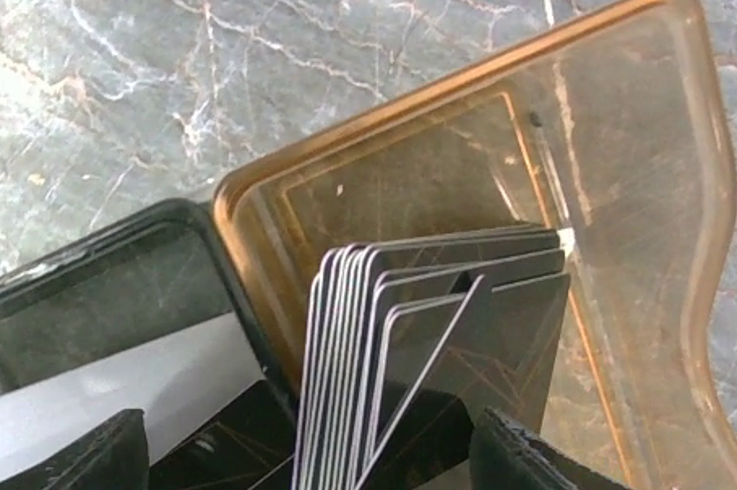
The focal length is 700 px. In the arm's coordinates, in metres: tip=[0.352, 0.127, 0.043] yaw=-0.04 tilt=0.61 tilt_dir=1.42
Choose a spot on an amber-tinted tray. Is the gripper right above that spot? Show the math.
Amber-tinted tray: pixel (638, 195)
Where the gripper would land: (307, 422)
Offset right in the picture ≈ 0.087 m
Offset up in the picture ≈ 0.045 m
Picture right, in the arm's axes = (cos(yaw), sin(yaw)) = (cos(-0.04), sin(-0.04)) = (0.999, -0.040)
Picture up, in the arm's axes = (-sin(yaw), cos(yaw)) = (0.040, 0.999)
Move = offset right · picture right + offset up · picture up = 0.087 · (0.999, -0.040) + 0.045 · (0.040, 0.999) = (0.089, 0.041) m
Target = tip + move = (0.352, 0.127) + (0.089, 0.041) = (0.441, 0.168) m
Distance to move = √(0.089² + 0.041²) = 0.098 m
Lined up (within 0.02 m)? 0.098 ≥ 0.02, so no
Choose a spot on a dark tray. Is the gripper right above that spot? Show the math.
Dark tray: pixel (85, 309)
Where the gripper would land: (307, 422)
Offset right in the picture ≈ -0.052 m
Offset up in the picture ≈ 0.017 m
Picture right, in the arm's axes = (cos(yaw), sin(yaw)) = (cos(-0.04), sin(-0.04)) = (0.999, -0.040)
Picture up, in the arm's axes = (-sin(yaw), cos(yaw)) = (0.040, 0.999)
Move = offset right · picture right + offset up · picture up = -0.052 · (0.999, -0.040) + 0.017 · (0.040, 0.999) = (-0.051, 0.019) m
Target = tip + move = (0.352, 0.127) + (-0.051, 0.019) = (0.301, 0.146) m
Distance to move = √((-0.051)² + 0.019²) = 0.054 m
Lined up (within 0.02 m)? 0.054 ≥ 0.02, so no
